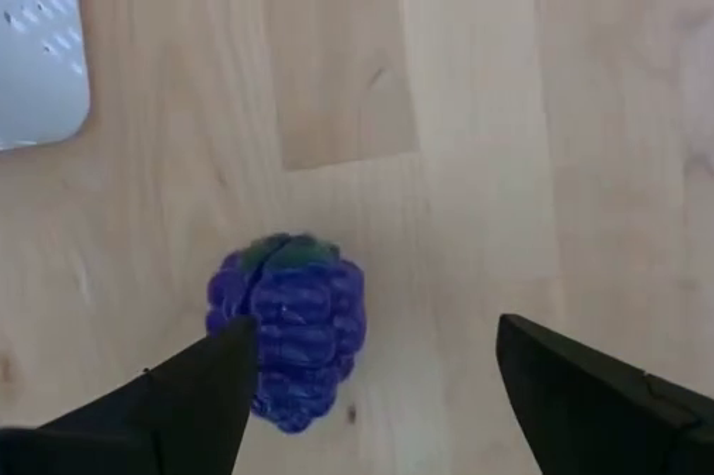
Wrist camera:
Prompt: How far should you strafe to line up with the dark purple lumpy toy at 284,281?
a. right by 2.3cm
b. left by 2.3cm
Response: b.

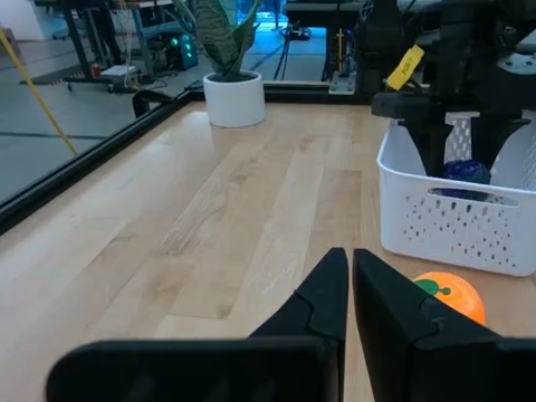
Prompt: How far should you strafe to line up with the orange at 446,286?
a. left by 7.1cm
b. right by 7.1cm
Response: b.

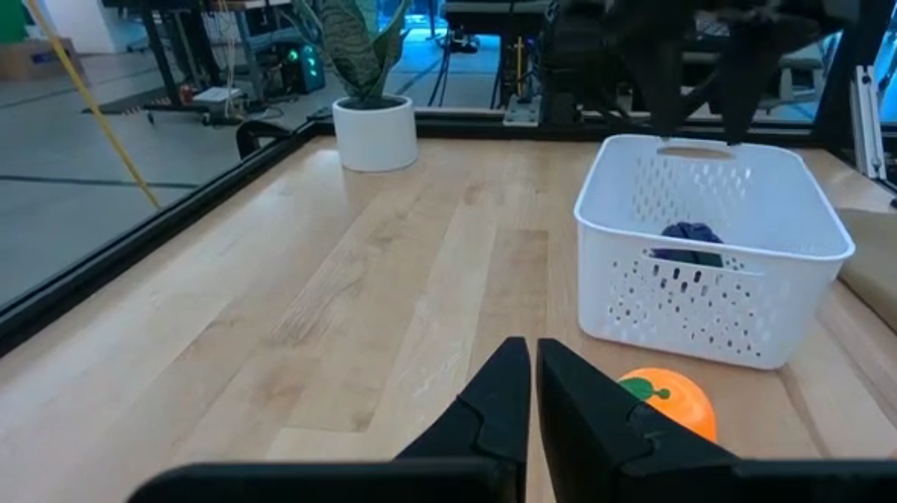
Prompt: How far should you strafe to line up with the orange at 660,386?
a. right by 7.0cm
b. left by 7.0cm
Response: a.

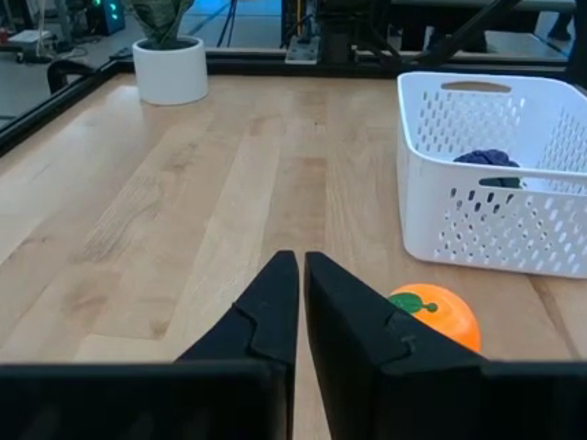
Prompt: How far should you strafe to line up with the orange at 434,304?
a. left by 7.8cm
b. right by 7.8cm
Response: b.

